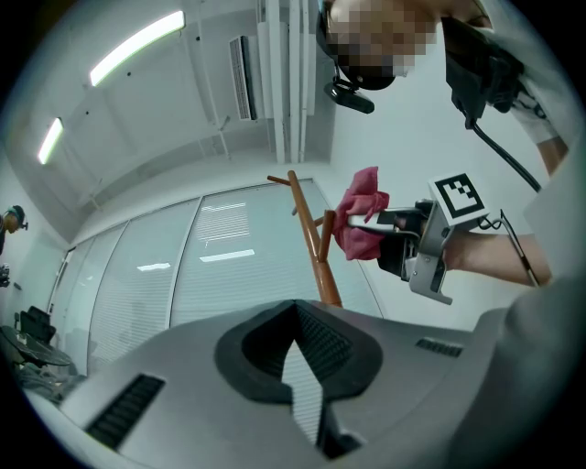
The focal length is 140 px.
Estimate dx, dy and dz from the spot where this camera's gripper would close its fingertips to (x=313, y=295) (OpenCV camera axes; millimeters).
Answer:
(83, 232, 499)

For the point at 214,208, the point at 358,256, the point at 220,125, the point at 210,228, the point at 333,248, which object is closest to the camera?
the point at 358,256

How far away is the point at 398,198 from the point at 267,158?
1382 millimetres

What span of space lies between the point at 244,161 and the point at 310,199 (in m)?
0.97

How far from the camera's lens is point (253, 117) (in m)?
1.06

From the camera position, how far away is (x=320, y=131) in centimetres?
145.0

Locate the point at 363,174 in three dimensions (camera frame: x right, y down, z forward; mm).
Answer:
(99, -85, 175)

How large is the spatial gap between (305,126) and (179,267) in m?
1.53

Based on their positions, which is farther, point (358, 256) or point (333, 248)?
point (333, 248)

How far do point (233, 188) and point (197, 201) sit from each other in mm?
334

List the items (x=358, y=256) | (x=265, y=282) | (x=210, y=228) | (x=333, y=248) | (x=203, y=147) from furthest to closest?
(x=203, y=147)
(x=210, y=228)
(x=333, y=248)
(x=265, y=282)
(x=358, y=256)

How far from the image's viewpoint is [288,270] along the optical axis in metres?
0.69

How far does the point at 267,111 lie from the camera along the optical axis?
1.02 m

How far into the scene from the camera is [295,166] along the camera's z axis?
4.389ft

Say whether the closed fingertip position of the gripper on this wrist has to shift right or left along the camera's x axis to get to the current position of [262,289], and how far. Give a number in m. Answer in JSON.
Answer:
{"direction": "left", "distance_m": 0.159}

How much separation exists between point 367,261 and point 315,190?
69.3 cm

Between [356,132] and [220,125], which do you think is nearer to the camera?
[356,132]

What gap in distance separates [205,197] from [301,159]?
1.02m

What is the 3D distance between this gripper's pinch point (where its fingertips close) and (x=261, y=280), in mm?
594

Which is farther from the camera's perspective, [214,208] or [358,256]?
[214,208]

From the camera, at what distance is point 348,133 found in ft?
3.16

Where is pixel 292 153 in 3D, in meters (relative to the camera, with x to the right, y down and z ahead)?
(-0.014, -0.837, 1.309)

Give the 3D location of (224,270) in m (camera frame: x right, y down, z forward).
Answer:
(-0.366, 0.193, 0.675)

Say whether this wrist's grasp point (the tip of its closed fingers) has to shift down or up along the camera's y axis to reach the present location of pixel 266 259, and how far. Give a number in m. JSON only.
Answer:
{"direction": "down", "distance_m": 0.083}

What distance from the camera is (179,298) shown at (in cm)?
56.4

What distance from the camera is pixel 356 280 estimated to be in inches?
25.29

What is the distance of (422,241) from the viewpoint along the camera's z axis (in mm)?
113
